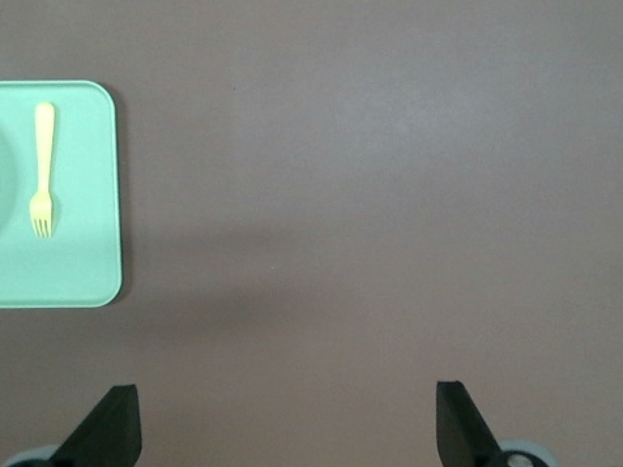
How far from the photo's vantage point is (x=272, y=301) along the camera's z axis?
24.28 inches

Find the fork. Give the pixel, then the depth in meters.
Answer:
(41,171), 0.593 meters

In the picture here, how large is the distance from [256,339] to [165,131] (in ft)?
0.894

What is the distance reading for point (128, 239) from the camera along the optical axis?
1.995ft

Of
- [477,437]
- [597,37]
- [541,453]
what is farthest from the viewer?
[541,453]

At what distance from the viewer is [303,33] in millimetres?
574

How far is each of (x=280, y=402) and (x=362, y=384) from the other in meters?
0.104

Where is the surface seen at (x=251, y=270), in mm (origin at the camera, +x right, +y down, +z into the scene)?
(-72, 44, 612)

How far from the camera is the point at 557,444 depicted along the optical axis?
2.092ft

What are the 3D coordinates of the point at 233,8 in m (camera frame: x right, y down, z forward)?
(-0.090, -0.260, 0.570)

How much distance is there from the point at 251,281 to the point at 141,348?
159mm

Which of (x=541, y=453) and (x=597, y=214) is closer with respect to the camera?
(x=597, y=214)

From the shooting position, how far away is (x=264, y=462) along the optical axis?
64.4cm

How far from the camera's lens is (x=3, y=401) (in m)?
0.636

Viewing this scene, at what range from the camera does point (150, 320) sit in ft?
2.037

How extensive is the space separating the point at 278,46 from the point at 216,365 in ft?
1.280

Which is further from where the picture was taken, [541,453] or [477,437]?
[541,453]

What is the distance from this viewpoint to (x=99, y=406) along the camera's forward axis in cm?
13.8
